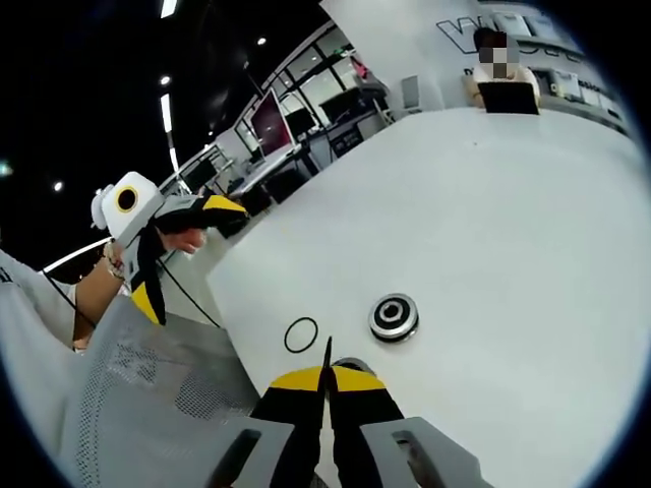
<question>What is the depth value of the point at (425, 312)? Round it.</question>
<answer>17 cm.</answer>
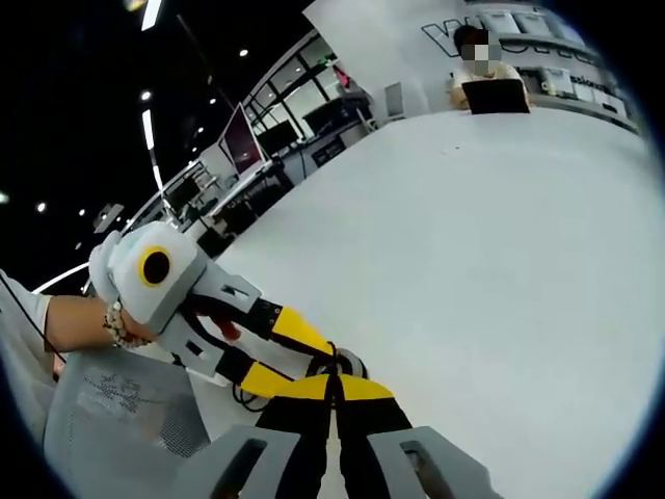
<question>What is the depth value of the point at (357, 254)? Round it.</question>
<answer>25 cm.</answer>
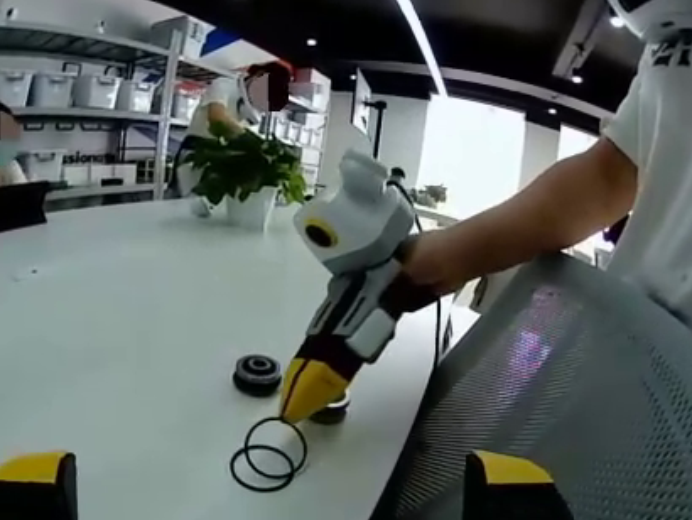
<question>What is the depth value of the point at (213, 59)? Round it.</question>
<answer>335 cm.</answer>
